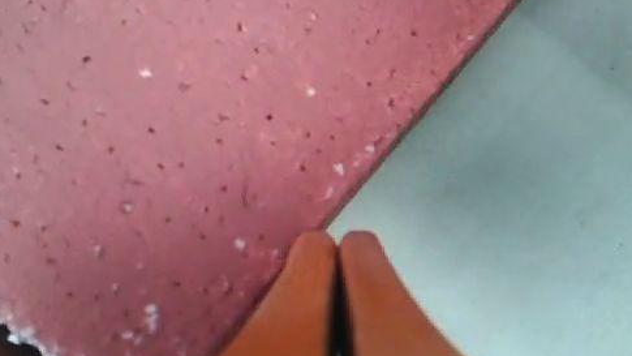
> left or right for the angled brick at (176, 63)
Left.
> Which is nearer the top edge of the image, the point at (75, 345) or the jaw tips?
The jaw tips.
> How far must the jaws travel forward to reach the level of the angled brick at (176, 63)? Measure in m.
0.024 meters.
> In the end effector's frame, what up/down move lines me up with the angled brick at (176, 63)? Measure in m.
Up: 0.036 meters.
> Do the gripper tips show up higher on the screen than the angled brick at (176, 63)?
No.
